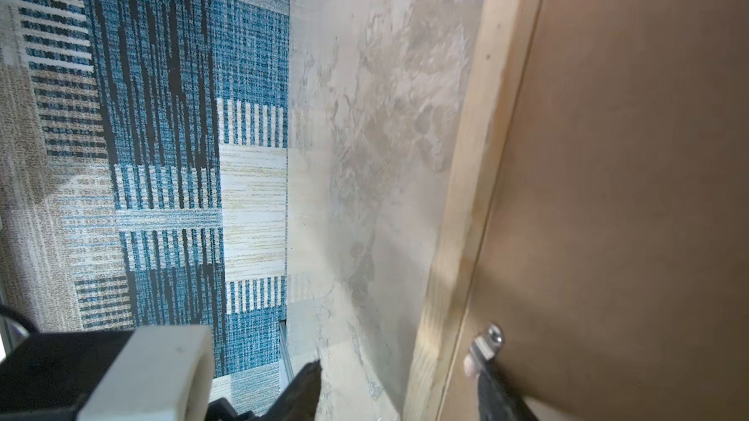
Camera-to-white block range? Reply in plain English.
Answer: The distance between the camera and the white block comes out to 6.9 cm.
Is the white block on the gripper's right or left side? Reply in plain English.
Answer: In this image, the white block sits on the gripper's left.
